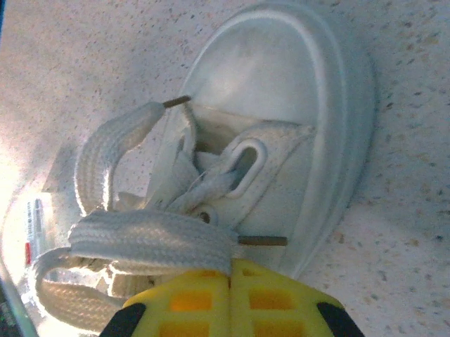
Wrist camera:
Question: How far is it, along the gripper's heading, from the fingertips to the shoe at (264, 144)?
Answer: About 0.023 meters.

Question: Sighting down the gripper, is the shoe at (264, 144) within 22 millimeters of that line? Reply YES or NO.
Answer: NO.

